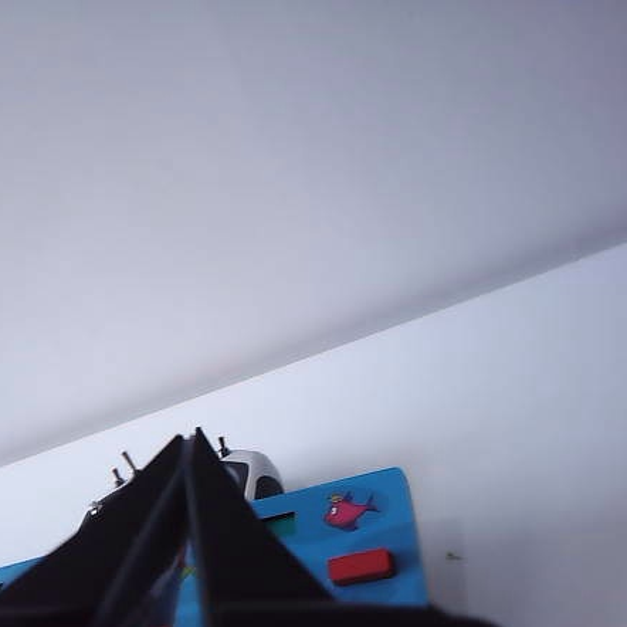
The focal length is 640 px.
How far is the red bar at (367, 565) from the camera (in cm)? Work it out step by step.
Physical size ≈ 3.4 cm
Opposite edges: (328, 573), (394, 561)
Apparent size = sqrt((394 - 328)^2 + (573 - 561)^2) = 67 px
Depth = focal length * physical size / apparent size = 640 * 3.4 / 67 = 32.5 cm
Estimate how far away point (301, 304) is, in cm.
66.3
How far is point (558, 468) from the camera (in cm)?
39.5
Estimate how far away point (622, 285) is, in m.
0.514
